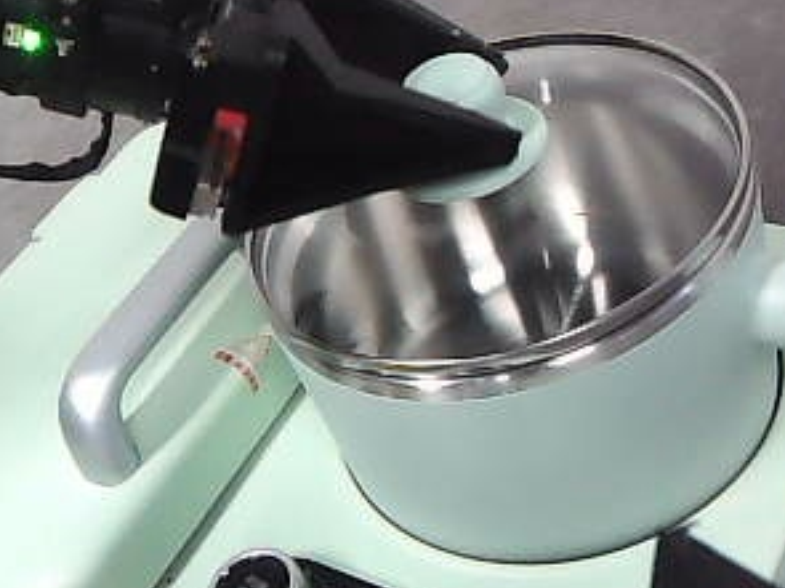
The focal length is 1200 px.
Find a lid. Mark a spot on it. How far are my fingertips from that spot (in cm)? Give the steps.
Where the fingertips would meet: at (259, 574), depth ≈ 12.3 cm
Lid: at (669, 155), depth ≈ 37.6 cm
Ahead = object depth - fingertip depth = 37.6 - 12.3 = 25.3 cm
Right of the fingertips ≈ 13.0 cm
Down from the fingertips ≈ -7.0 cm
Straight-line distance = sqrt(ahead^2 + right^2 + down^2) = sqrt(25.3^2 + 13.0^2 + (-7.0)^2) = 29.3 cm
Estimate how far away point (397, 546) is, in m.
0.407
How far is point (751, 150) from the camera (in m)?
0.345
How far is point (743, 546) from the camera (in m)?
0.359
